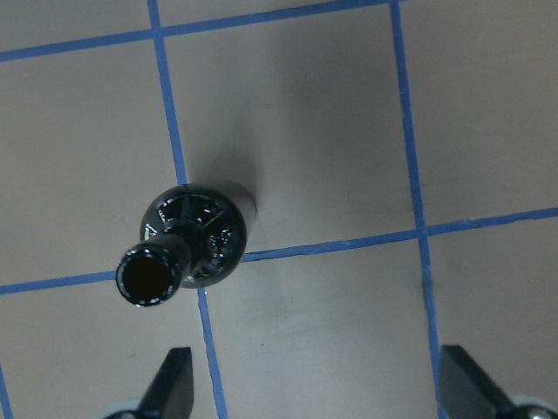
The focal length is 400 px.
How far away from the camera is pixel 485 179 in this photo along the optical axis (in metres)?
0.42

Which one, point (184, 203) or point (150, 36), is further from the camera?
point (150, 36)

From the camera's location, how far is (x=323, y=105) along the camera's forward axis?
413 mm

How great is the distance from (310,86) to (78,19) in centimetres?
24.3

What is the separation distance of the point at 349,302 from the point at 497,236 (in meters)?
0.17

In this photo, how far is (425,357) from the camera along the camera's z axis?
44.2 cm

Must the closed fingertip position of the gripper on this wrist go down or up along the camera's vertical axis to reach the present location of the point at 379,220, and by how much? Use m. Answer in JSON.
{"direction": "up", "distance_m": 0.046}

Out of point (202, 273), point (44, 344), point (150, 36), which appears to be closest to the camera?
point (202, 273)

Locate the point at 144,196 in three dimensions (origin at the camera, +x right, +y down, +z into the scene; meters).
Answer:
(-0.145, -0.013, 0.423)

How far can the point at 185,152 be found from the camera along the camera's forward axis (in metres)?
0.42

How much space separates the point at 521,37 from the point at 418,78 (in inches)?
4.40

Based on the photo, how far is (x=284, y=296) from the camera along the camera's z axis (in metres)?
0.43

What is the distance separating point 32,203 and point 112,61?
0.561ft

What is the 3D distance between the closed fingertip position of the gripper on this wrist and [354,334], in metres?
0.30

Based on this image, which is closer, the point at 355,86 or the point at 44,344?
the point at 355,86

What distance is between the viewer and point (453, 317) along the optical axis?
0.44 metres

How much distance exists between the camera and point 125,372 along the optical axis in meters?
0.44

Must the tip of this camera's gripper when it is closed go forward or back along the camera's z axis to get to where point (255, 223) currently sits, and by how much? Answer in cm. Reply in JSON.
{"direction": "forward", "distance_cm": 26.6}

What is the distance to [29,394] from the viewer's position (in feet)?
1.46

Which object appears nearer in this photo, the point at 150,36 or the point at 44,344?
the point at 150,36

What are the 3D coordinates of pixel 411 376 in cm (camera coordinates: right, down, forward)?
(14.1, 18.5, 44.4)

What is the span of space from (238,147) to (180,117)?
0.07 meters

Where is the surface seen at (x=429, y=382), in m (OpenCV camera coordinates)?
(0.162, 0.192, 0.445)

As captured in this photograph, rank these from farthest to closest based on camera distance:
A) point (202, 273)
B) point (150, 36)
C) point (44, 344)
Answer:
point (44, 344) → point (150, 36) → point (202, 273)

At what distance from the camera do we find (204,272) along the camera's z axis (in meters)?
0.26

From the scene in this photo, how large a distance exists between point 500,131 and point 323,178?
0.19m

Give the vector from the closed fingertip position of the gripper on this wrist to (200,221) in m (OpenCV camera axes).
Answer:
(-0.064, -0.051, 0.095)
